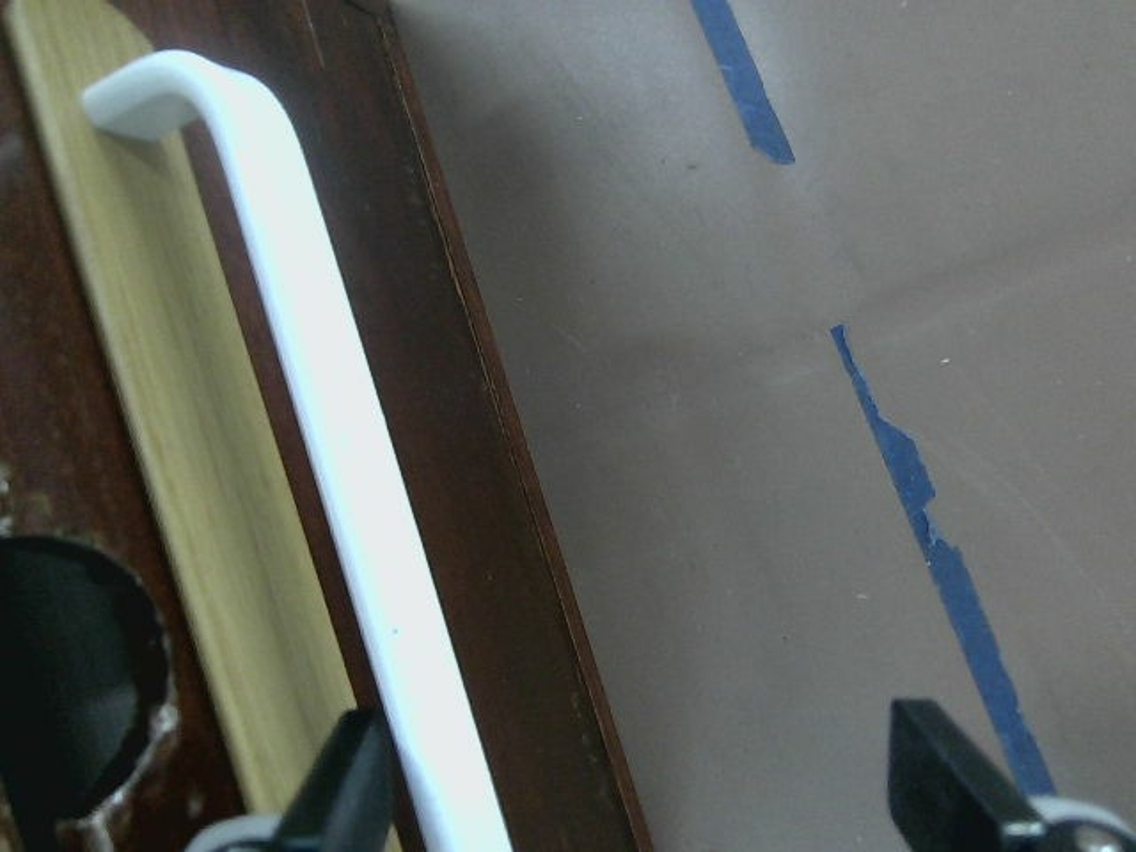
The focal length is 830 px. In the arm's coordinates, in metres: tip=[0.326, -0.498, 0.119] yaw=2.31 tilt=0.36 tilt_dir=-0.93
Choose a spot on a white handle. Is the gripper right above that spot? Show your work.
White handle: at (171, 87)
Going straight down, the gripper lands at: (735, 571)
Offset right in the picture ≈ -0.061 m
Offset up in the picture ≈ 0.115 m
Picture right, in the arm's axes = (cos(yaw), sin(yaw)) = (cos(2.31), sin(2.31)) = (-0.674, 0.739)
Picture up, in the arm's axes = (-sin(yaw), cos(yaw)) = (-0.739, -0.674)
Move = offset right × picture right + offset up × picture up = -0.061 × (-0.674, 0.739) + 0.115 × (-0.739, -0.674) = (-0.044, -0.123) m
Goal = tip + move = (0.326, -0.498) + (-0.044, -0.123) = (0.282, -0.621) m
Length of the move = √((-0.044)² + (-0.123)²) = 0.131 m
Lined up (within 0.02 m)? 0.131 ≥ 0.02, so no
